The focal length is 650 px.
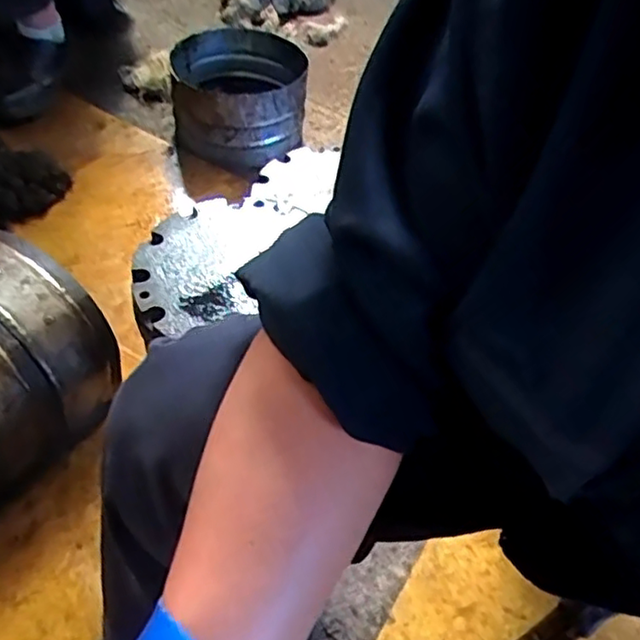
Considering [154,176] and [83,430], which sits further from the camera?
[154,176]

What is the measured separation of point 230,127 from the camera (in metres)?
0.97

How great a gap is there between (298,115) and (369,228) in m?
0.81

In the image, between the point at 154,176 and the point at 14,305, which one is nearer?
the point at 14,305

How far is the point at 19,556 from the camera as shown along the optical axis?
2.355 ft

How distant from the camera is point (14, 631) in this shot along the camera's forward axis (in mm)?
667

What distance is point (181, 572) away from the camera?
26.2 centimetres

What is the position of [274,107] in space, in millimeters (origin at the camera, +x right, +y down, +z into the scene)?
(-68, -317, 971)

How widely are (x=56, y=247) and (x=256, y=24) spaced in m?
0.50

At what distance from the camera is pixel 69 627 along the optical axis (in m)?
0.67

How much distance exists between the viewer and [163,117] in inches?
40.09

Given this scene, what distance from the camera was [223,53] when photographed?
978mm

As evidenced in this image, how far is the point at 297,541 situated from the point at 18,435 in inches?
20.23

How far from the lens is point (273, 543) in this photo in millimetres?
259

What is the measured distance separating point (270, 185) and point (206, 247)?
15.8cm

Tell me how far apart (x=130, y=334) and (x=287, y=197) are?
1.029 feet

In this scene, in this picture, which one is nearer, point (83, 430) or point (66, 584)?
point (66, 584)

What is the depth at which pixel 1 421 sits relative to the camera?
655 mm

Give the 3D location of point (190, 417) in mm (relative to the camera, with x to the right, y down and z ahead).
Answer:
(-62, 47, 312)

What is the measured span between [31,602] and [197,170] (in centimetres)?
63.6

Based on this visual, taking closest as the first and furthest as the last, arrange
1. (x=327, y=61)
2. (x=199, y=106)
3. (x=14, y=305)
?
(x=14, y=305) < (x=199, y=106) < (x=327, y=61)

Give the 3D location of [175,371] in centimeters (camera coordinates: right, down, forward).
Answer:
(-7.6, 2.7, 34.0)

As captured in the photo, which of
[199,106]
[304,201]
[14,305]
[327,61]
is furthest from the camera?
[327,61]
